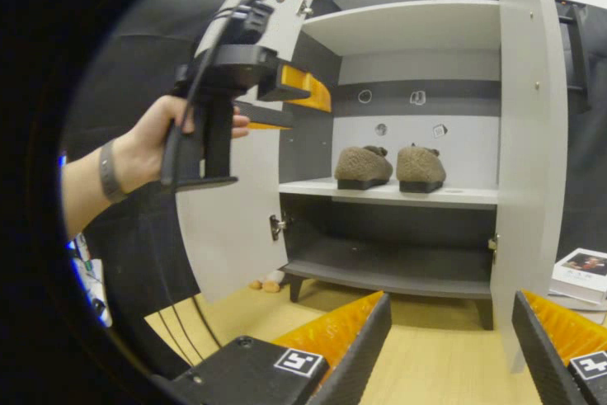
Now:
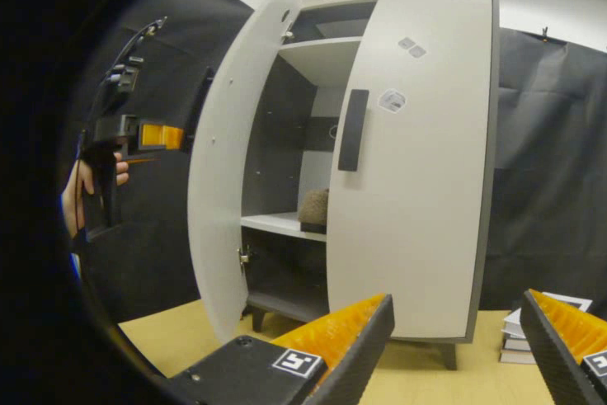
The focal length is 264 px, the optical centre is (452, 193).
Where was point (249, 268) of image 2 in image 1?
[287, 235]
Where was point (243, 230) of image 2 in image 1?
[281, 196]
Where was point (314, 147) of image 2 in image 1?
[344, 113]
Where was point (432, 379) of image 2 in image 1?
[469, 340]
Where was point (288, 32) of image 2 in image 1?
[307, 8]
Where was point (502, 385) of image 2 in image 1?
hidden
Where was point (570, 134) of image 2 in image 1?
[598, 92]
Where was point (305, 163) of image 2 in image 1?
[336, 129]
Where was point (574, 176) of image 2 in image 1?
[605, 133]
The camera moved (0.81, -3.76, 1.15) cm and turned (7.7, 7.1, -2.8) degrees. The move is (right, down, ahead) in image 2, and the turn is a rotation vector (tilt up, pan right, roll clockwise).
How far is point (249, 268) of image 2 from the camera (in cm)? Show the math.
In image 1: (287, 235)
Lens distortion: too large to triangulate
Estimated depth ≈ 42.6 cm
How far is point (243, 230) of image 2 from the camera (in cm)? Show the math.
In image 1: (281, 196)
Lens distortion: too large to triangulate
Estimated depth ≈ 42.1 cm
